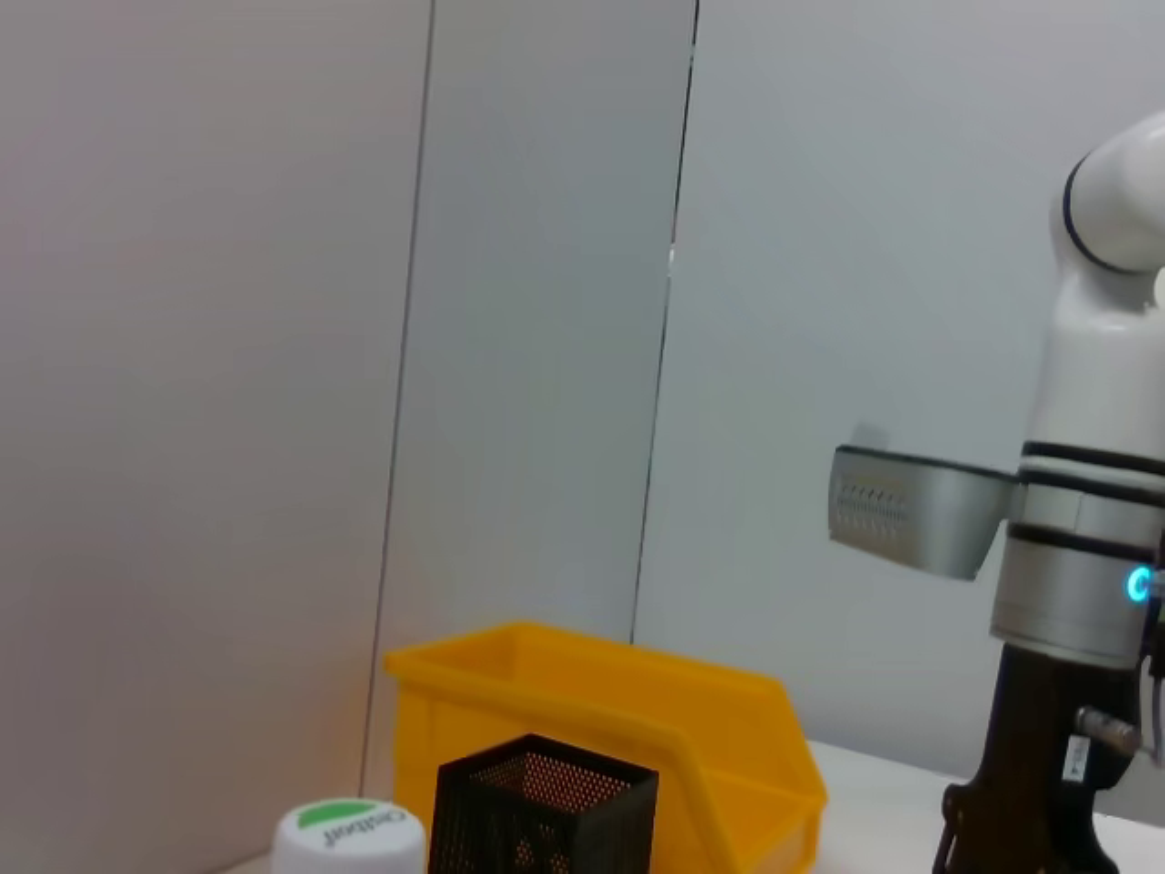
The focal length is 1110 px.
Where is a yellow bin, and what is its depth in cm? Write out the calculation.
Position in the image: (741, 791)
Edge pixels: (399, 710), (825, 795)
Span in the image = sqrt((825 - 399)^2 + (795 - 710)^2) = 434 px
Real span: about 24.6 cm
Distance = focal length * real span / span in the image = 1110 * 24.6 / 434 = 62.9 cm
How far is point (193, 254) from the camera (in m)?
0.532
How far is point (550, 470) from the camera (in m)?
0.876
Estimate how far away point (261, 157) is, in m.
0.563
